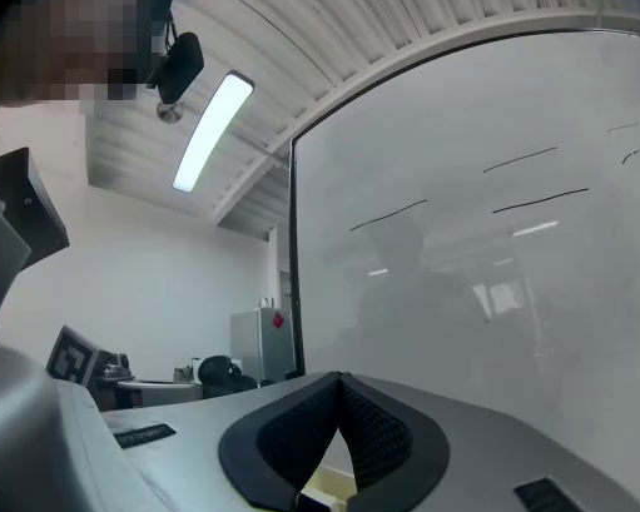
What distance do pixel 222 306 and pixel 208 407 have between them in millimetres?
2895

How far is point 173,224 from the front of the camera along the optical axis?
2422 millimetres

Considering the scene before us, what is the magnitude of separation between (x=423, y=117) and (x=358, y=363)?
1.452 feet

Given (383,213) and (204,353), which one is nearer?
(383,213)

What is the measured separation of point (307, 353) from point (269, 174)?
2.543 metres

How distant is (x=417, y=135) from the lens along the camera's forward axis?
0.924 feet

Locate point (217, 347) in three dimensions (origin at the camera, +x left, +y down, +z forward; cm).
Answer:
(142.5, 120.0, 227.0)

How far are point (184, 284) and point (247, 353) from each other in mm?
1242

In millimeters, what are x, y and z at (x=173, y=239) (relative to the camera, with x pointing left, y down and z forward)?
(2050, -265, 2364)

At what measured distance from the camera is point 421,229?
24.0 centimetres

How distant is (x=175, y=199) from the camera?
7.862ft

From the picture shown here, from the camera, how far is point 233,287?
2.767 m

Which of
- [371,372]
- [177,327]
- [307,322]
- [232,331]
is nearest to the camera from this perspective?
[371,372]

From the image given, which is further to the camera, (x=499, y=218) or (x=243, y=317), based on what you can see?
(x=243, y=317)

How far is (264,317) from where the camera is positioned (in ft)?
7.151

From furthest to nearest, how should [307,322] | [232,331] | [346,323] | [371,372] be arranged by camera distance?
[232,331] → [307,322] → [346,323] → [371,372]

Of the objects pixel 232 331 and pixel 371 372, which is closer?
pixel 371 372

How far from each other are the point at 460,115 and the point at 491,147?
0.297ft

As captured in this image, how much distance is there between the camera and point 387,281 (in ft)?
0.834

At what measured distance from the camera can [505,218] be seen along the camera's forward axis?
0.169 metres

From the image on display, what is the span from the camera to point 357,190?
1.098 ft

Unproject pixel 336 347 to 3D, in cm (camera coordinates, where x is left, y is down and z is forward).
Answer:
(-2.4, 14.5, 27.9)

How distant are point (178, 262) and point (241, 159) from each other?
5.143 feet
